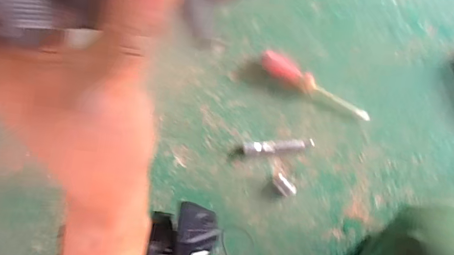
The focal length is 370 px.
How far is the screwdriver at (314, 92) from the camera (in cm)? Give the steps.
Edge pixels: (262, 54), (369, 120)
True span across the view: about 22.7 cm
Span in the image = sqrt((369 - 262)^2 + (120 - 54)^2) = 126 px
Distance from the camera = focal length * true span / span in the image = 370 * 22.7 / 126 = 66.7 cm
